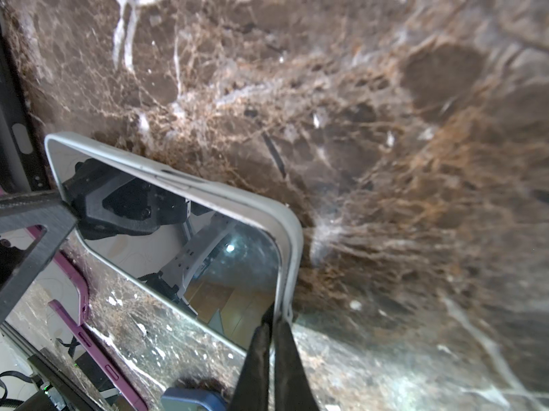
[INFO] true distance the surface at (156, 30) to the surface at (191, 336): 6.0 inches
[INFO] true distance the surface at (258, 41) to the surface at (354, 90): 1.3 inches
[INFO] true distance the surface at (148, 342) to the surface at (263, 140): 7.1 inches
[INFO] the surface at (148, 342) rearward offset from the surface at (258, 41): 4.1 inches
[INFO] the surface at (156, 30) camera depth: 3.5 inches
